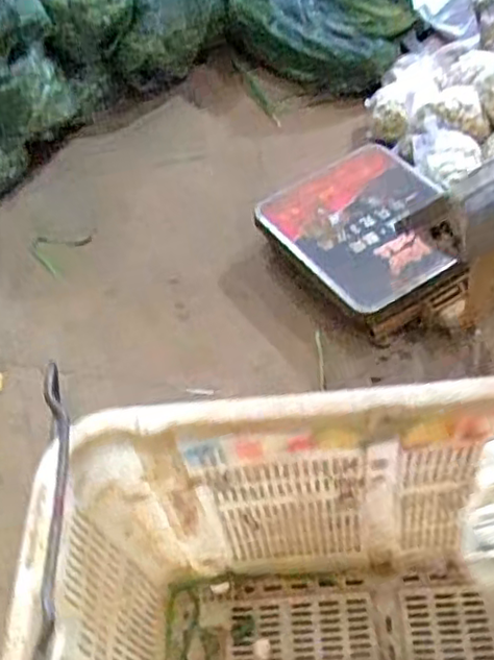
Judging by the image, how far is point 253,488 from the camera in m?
0.79

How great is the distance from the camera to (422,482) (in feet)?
2.59

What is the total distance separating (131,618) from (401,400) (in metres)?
0.42

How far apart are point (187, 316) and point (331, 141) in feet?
1.83

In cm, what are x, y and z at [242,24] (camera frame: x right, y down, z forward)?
(-1.0, -69.0, 158.1)

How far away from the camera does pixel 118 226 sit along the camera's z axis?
1.40 meters

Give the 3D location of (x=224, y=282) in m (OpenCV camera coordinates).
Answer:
(-0.041, -0.088, 1.272)

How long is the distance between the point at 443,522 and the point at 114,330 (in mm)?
646

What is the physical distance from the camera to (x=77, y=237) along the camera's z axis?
54.64 inches

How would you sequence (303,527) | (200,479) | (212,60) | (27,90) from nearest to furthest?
(200,479) < (303,527) < (27,90) < (212,60)

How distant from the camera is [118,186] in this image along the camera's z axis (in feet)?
4.79

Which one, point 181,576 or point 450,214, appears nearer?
point 450,214

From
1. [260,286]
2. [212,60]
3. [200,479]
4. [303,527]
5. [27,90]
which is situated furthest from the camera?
[212,60]

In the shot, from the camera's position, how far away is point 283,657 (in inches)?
33.06

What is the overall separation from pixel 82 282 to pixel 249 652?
755 mm

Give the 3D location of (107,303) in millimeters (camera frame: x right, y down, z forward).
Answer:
(-253, -47, 1251)

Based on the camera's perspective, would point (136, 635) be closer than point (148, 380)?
Yes

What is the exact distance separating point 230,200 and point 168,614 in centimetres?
86.8

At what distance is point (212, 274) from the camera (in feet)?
4.21

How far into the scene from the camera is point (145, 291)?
1264mm

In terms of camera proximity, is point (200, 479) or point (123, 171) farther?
point (123, 171)

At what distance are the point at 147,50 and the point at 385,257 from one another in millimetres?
814

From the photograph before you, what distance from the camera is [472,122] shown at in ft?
4.19
